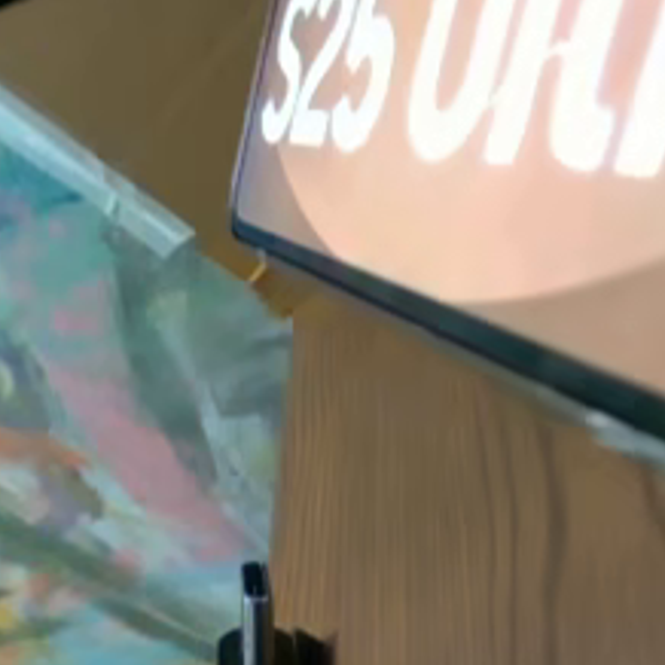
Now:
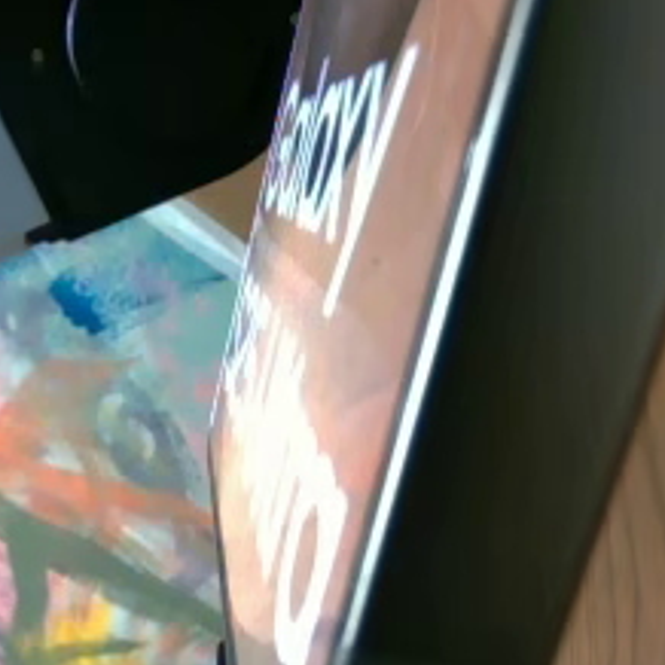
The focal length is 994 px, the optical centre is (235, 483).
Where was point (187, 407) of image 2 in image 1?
[46, 339]
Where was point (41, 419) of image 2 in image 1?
out of view
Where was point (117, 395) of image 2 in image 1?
out of view
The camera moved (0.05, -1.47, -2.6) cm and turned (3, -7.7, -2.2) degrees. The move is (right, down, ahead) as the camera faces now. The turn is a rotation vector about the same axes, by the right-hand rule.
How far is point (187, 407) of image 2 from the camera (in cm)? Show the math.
Match in image 1: (46, 339)
Lens distortion: small
Corrected for the turn = (46, 339) rotated by (-3, 7.7, 2.2) degrees = (187, 389)
Parallax in y = 389 - 407 = -18 px
Pixels from centre = 389 - 483 = -94 px
Depth = (focal length · move down - pixels from centre · move ahead) / parallax = (994 · (-1.47) - (-94) · (-2.6)) / (-18) = (-1461.18 - 244.4) / (-18) = -1705.58 / (-18) = 94.8 cm
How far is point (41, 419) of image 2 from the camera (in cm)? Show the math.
Match in image 1: out of view, so can't triangulate
Depth by eye ≈ 101.0 cm
